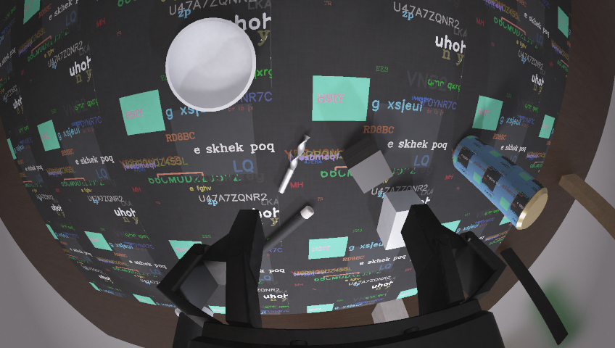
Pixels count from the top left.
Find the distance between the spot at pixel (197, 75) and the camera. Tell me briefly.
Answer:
About 7.1 inches.
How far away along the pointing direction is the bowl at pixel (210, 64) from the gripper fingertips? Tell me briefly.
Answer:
About 5.3 inches, forward only.
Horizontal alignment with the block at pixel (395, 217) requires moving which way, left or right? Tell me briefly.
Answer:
Right, that's it.
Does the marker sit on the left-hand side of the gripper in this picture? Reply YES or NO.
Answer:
YES.
